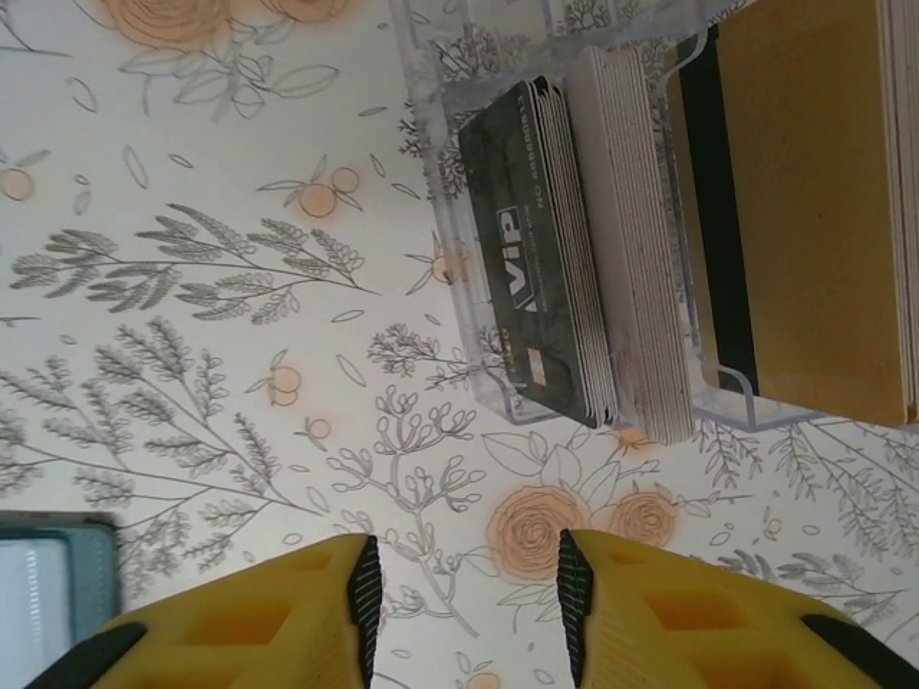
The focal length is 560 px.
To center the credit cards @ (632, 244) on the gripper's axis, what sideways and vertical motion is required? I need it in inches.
Right by 1.4 inches, then up by 1.6 inches.
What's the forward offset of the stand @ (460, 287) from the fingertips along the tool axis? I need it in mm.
112 millimeters.
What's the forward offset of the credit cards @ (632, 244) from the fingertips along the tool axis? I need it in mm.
51 millimeters.
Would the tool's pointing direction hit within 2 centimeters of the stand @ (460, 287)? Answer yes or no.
Yes.
